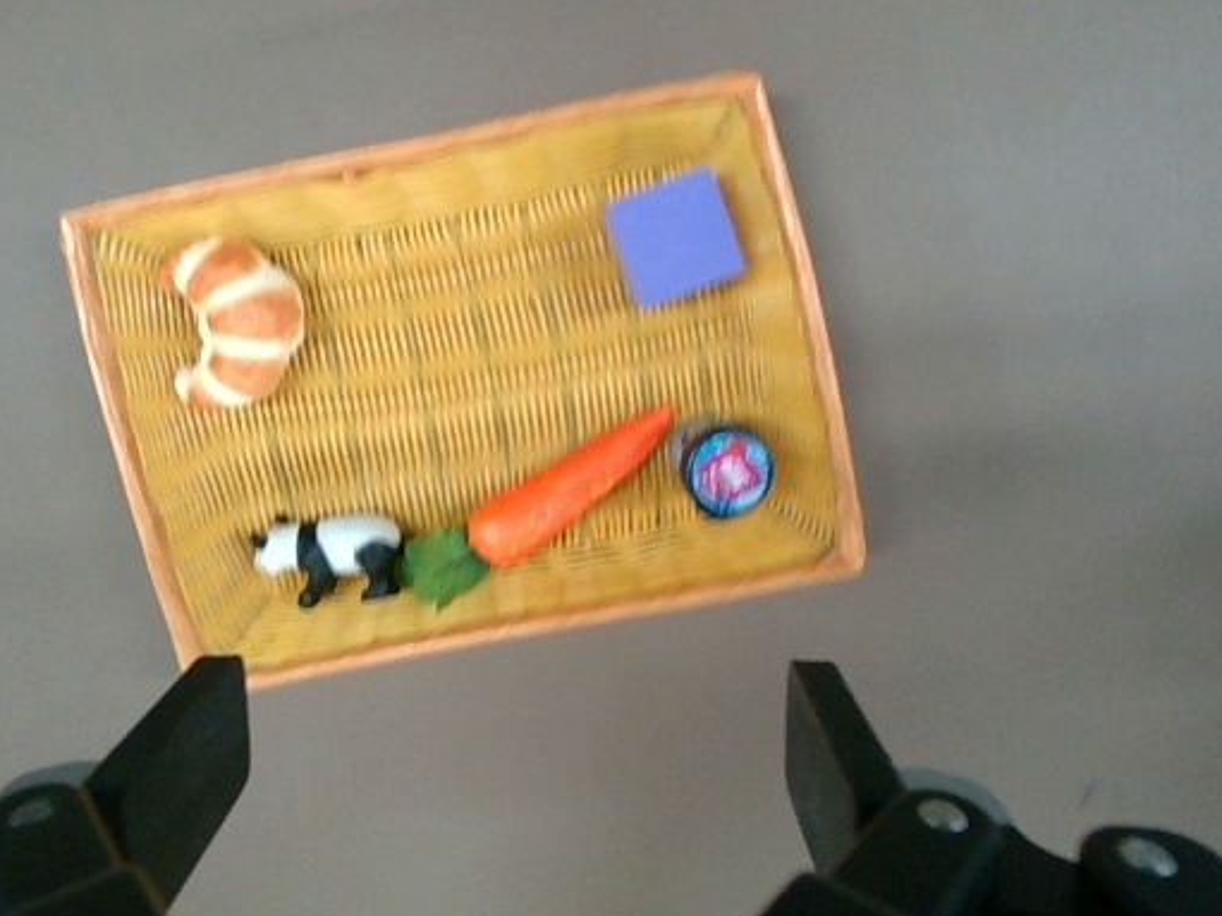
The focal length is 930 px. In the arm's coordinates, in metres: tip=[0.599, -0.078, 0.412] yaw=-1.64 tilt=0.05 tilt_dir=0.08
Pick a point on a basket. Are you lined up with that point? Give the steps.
Basket: at (479, 338)
Going straight down, the gripper lands at: (564, 445)
Offset right in the picture ≈ -0.051 m
Offset up in the picture ≈ 0.067 m
Picture right, in the arm's axes = (cos(yaw), sin(yaw)) = (cos(-1.64), sin(-1.64)) = (-0.069, -0.998)
Picture up, in the arm's axes = (-sin(yaw), cos(yaw)) = (0.998, -0.069)
Move = offset right * picture right + offset up * picture up = -0.051 * (-0.069, -0.998) + 0.067 * (0.998, -0.069) = (0.070, 0.046) m
New position = tip + move = (0.599, -0.078) + (0.070, 0.046) = (0.669, -0.032) m
Length of the move = sqrt(0.070^2 + 0.046^2) = 0.084 m
Lined up (within 0.02 m)? 0.084 >= 0.02, so no
